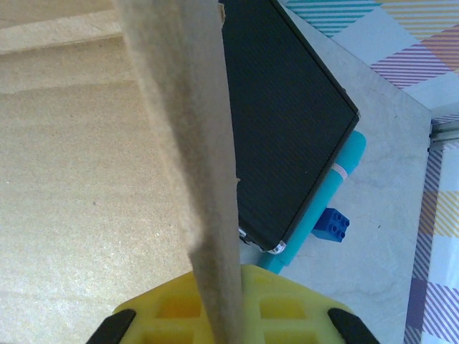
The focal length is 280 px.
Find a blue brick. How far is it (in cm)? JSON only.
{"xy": [332, 223], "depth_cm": 34.4}
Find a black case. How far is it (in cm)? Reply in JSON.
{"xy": [287, 121], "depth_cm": 28.2}
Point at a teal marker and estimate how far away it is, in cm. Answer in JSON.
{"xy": [337, 179], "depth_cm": 35.2}
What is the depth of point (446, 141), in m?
0.555
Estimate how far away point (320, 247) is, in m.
0.383
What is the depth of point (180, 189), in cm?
5.2
